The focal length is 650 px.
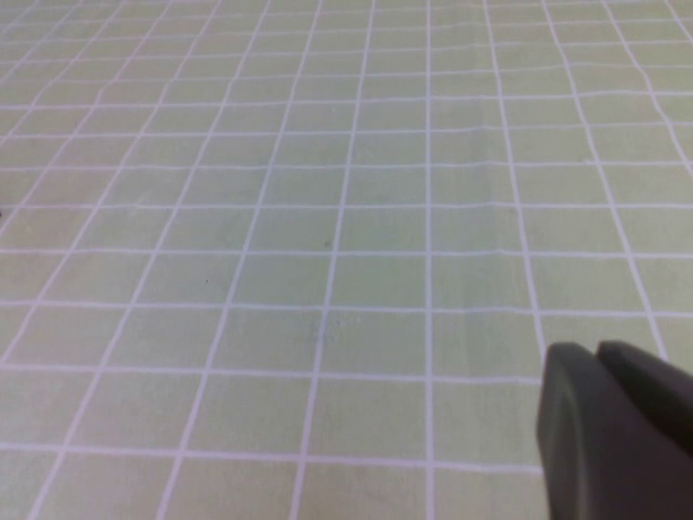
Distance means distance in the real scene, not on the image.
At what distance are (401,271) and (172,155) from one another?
0.612ft

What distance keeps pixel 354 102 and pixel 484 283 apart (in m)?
0.201

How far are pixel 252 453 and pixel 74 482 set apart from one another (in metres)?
0.069

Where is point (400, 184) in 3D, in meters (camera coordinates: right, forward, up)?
(0.033, 0.386, 0.053)

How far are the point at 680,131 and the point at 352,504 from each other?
313mm

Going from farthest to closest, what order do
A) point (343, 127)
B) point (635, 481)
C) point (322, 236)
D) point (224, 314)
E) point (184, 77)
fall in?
point (184, 77) > point (343, 127) > point (322, 236) > point (224, 314) > point (635, 481)

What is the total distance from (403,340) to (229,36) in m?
0.373

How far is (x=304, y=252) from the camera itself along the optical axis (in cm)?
34.7

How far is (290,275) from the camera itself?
334 mm

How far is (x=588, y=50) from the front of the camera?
497 millimetres

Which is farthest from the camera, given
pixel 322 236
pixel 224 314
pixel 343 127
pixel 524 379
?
pixel 343 127

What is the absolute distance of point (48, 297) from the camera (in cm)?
33.6

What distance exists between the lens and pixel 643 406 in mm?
88

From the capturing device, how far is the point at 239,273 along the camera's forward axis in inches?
13.31

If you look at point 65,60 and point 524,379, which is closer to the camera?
point 524,379

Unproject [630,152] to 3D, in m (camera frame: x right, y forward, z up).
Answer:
(0.170, 0.394, 0.073)

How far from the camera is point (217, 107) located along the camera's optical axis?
0.471 m

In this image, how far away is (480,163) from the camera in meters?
0.397

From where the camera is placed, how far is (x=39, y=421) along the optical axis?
0.279m

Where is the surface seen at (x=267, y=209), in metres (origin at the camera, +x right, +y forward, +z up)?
(-0.044, 0.377, 0.037)

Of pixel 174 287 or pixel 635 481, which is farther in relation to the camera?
pixel 174 287

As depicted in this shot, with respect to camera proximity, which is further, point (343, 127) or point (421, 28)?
point (421, 28)
